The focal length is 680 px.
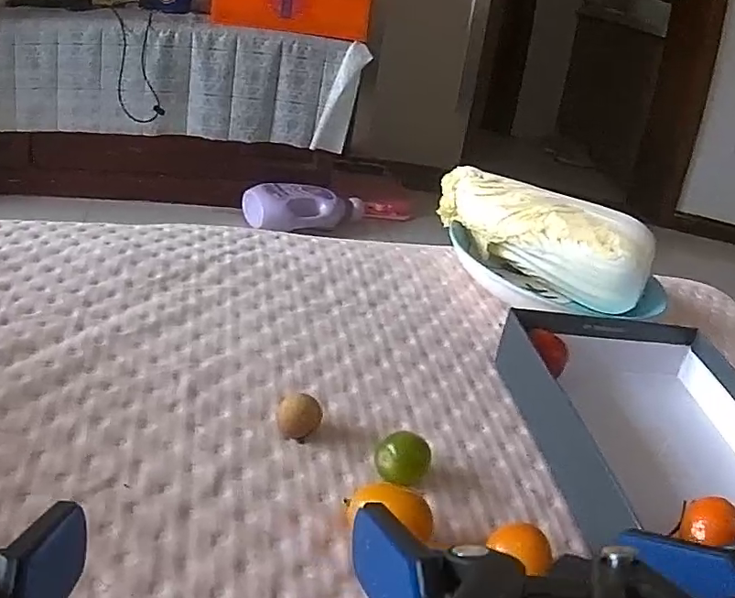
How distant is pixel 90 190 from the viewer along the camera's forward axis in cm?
171.2

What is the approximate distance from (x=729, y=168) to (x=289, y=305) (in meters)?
2.761

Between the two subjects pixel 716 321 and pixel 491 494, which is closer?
pixel 491 494

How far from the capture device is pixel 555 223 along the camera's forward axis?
0.553 meters

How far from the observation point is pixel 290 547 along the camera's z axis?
288mm

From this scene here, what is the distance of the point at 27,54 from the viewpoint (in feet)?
4.987

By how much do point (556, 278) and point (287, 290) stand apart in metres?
0.226

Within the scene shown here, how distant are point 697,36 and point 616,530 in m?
2.693

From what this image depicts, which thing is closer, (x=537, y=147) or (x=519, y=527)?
(x=519, y=527)

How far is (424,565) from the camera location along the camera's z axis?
109 millimetres

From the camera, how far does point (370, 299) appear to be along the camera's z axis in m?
0.513

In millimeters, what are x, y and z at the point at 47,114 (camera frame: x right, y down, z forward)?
(-815, -504, 1610)

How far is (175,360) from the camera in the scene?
39.5cm

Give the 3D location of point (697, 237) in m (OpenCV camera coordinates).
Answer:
(1.466, -0.289, 2.764)

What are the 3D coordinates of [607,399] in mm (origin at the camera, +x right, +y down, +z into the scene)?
(167, 65, 447)

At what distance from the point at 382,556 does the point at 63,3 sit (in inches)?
79.31

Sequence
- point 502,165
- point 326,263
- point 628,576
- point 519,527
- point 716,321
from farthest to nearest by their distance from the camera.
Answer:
1. point 502,165
2. point 716,321
3. point 326,263
4. point 519,527
5. point 628,576

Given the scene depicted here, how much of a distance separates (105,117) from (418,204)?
101.4cm

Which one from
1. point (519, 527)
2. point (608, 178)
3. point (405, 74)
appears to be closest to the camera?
point (519, 527)

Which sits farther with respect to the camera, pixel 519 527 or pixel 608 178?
pixel 608 178

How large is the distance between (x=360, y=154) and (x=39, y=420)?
6.613 feet

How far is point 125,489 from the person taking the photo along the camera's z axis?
29.4cm

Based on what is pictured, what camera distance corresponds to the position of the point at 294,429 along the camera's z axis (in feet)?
1.143
